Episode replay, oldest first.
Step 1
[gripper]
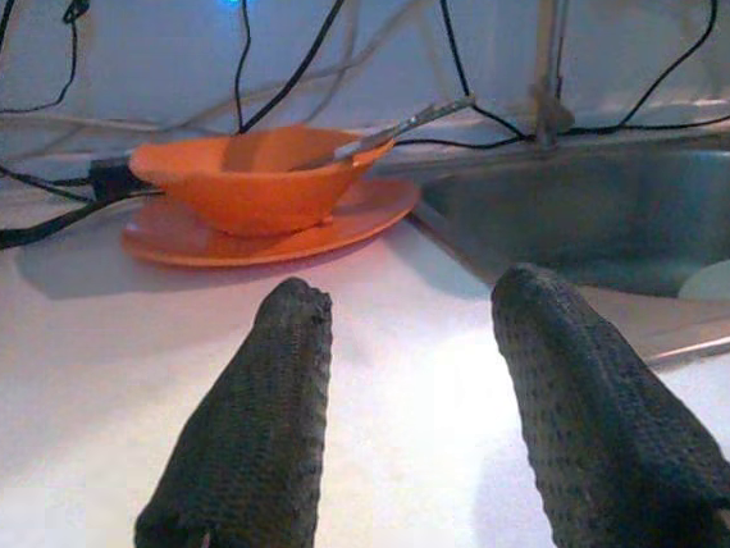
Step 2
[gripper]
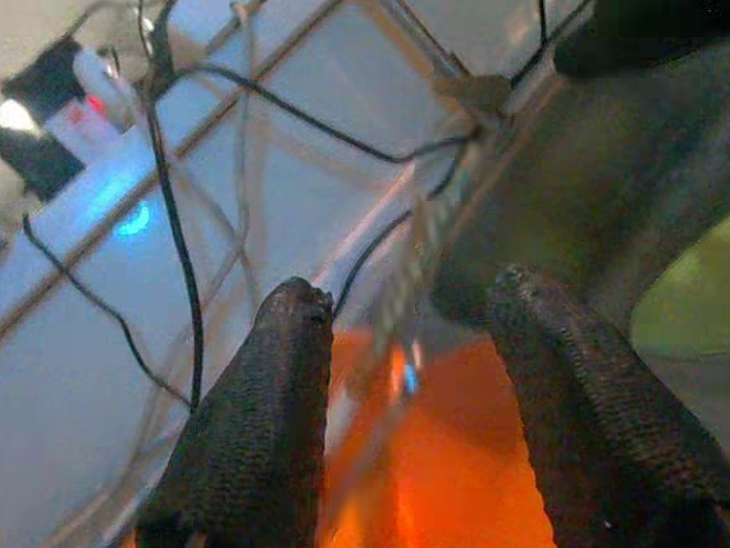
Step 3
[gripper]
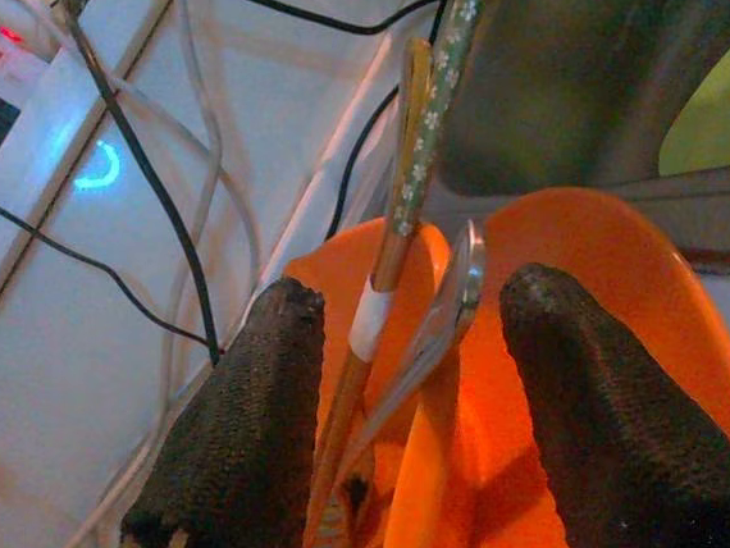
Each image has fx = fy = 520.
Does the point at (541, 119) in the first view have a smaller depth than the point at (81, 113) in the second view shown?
Nope.

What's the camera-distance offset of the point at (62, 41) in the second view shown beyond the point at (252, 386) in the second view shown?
15.6 inches.

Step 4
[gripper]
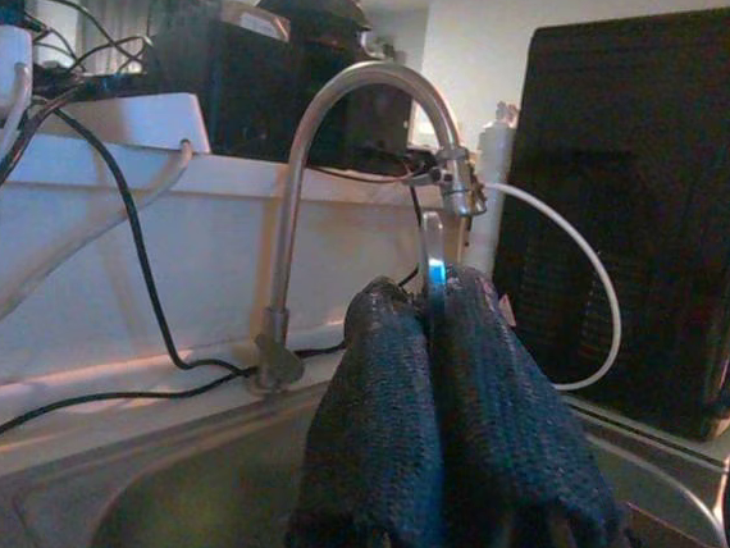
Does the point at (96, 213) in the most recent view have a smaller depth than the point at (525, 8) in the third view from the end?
Yep.

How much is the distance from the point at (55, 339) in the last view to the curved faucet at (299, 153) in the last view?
10.4 inches.

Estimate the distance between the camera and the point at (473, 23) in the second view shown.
21.9 inches.

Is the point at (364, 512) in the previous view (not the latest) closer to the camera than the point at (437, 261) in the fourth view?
Nope.

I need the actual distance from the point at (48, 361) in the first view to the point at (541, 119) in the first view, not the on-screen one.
22.6 inches.

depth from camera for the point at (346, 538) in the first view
6.4 inches.

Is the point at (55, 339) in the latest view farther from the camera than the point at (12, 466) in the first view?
Yep.

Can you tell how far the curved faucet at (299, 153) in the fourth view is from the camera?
19.6 inches.

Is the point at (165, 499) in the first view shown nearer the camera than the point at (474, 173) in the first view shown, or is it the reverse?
The point at (165, 499) in the first view shown.

